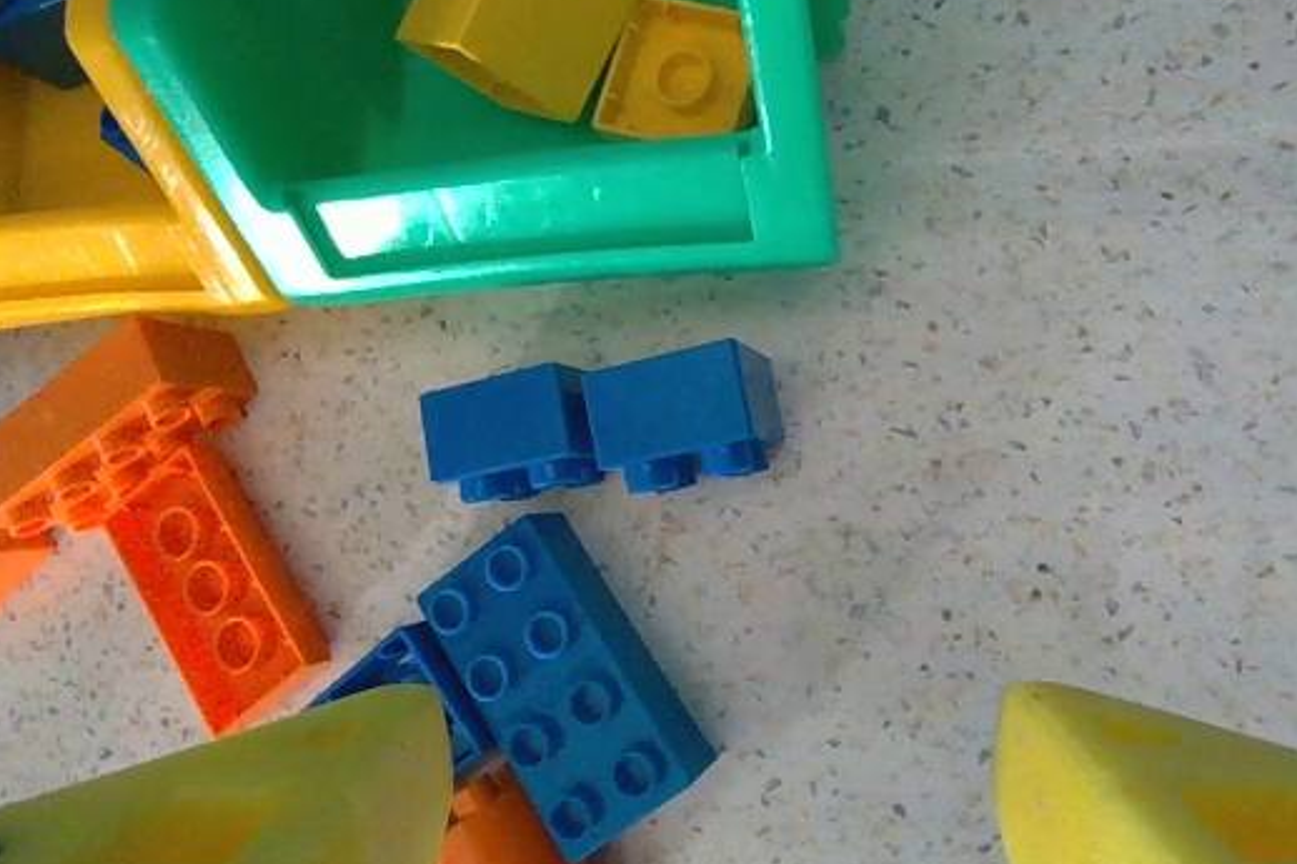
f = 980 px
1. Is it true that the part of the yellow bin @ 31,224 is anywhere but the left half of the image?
No.
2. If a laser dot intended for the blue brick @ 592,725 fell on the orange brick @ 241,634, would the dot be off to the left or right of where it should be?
Left.
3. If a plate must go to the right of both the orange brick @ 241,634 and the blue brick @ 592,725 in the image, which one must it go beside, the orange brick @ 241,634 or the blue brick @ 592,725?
The blue brick.
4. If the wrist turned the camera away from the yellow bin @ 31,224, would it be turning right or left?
Right.
